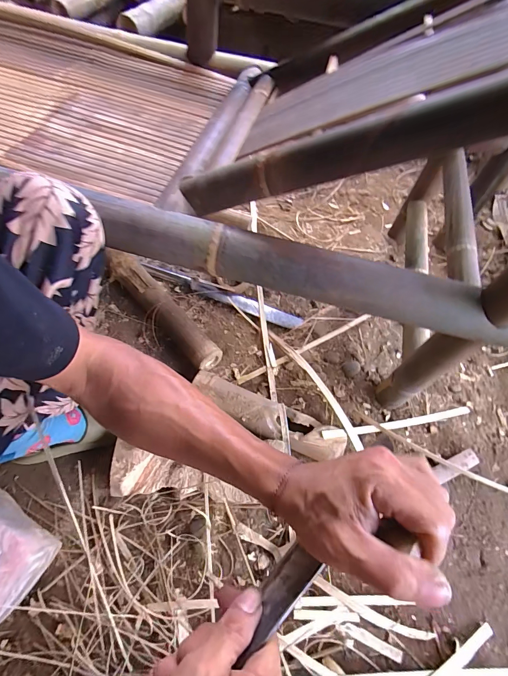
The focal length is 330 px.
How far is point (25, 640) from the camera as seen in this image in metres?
0.48

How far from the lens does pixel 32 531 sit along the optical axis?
468 mm

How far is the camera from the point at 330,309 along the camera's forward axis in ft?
2.67

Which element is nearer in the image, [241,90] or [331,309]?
[241,90]

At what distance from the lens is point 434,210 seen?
1.01 meters

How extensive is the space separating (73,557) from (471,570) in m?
0.68

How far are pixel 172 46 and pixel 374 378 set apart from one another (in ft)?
2.71

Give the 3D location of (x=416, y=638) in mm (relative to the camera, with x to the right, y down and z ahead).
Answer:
(257, 475, 519)

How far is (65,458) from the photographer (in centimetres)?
59.5

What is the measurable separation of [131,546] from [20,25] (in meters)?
1.05

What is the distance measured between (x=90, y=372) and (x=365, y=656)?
599mm

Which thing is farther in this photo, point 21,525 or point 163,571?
point 163,571

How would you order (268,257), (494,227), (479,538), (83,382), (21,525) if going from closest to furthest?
(83,382), (268,257), (21,525), (479,538), (494,227)

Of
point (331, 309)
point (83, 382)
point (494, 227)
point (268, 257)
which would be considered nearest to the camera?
point (83, 382)

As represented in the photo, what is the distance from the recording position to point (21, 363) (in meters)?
0.25

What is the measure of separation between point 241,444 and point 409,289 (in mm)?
297

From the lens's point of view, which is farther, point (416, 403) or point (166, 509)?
point (416, 403)

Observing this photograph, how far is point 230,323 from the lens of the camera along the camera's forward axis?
2.586 feet

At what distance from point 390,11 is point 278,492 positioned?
0.74m

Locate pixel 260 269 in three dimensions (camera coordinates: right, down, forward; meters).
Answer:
(0.009, -0.090, 0.430)

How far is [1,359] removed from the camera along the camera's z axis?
0.792 feet

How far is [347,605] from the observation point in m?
0.52

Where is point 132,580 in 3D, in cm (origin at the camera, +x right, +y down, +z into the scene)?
(-19.1, 38.3, 51.9)
